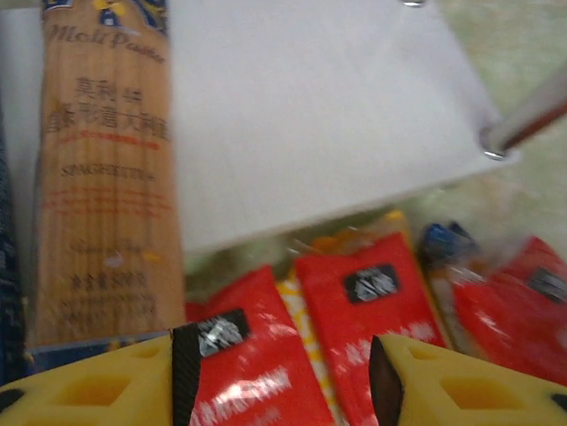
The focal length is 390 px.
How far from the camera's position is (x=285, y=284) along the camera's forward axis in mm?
275

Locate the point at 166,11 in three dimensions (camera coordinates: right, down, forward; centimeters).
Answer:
(-8.4, -14.4, 27.4)

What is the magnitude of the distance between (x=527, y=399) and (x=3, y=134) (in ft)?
0.852

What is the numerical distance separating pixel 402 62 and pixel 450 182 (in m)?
0.109

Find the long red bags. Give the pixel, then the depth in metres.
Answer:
(249, 377), 0.226 metres

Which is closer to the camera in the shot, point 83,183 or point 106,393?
point 106,393

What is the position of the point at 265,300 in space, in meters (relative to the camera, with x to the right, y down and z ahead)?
(-0.011, 0.054, 0.243)

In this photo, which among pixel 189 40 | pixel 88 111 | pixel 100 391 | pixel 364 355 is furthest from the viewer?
pixel 189 40

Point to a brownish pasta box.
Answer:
(107, 168)

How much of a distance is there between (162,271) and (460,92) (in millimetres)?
278

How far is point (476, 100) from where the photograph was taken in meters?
0.325

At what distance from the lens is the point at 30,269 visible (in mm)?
188

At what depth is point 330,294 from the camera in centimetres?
25.6

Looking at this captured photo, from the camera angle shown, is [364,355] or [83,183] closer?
[83,183]

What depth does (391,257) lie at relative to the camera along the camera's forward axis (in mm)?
270

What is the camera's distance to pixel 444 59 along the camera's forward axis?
335 mm

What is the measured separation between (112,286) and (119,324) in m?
0.019

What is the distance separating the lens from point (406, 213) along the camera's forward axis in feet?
1.138

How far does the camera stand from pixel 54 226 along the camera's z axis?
19.0cm
